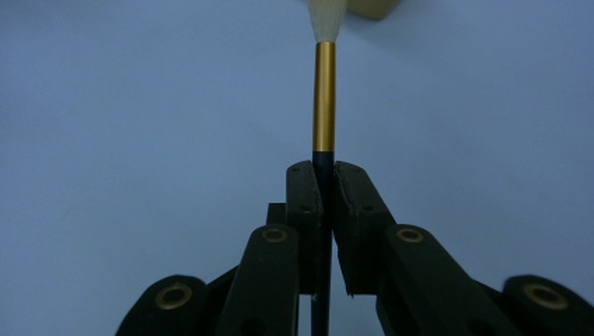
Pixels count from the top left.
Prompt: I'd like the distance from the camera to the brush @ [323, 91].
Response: Roughly 3.3 inches from the viewpoint.

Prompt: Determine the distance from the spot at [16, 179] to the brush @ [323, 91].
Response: The distance is about 9.3 inches.

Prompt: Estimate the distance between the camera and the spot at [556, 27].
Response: Looks like 8.3 inches.

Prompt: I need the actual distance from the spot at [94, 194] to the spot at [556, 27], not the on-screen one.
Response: Straight line: 13.2 inches.

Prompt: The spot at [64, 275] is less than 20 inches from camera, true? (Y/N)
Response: Y

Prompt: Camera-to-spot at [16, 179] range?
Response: 8.2 inches.

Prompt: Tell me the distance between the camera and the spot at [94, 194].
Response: Estimated at 7.9 inches.

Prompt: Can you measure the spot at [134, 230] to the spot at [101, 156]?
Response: ~2.3 inches

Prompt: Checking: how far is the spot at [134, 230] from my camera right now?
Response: About 7.5 inches from the camera.

